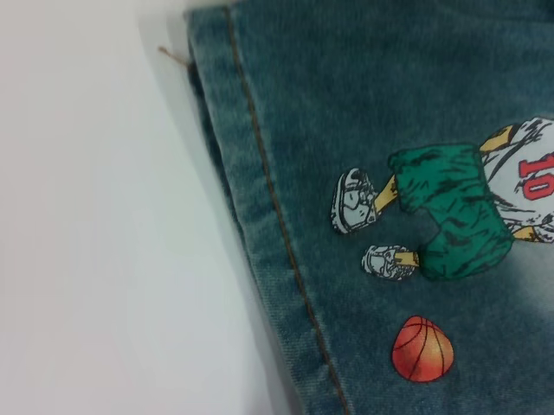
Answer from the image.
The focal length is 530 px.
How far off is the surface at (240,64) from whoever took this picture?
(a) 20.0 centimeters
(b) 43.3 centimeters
(a)
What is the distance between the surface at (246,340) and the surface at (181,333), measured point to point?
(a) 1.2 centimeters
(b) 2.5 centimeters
(b)
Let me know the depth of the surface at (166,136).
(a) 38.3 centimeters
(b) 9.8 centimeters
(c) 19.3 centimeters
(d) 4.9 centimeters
(c)
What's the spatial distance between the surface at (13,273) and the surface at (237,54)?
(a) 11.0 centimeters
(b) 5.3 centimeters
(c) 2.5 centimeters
(a)
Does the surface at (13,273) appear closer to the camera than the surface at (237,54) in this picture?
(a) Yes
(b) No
(a)
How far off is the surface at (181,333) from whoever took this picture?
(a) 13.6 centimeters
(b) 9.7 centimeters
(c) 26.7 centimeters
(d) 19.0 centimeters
(d)
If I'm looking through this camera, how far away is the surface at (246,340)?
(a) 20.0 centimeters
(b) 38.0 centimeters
(a)
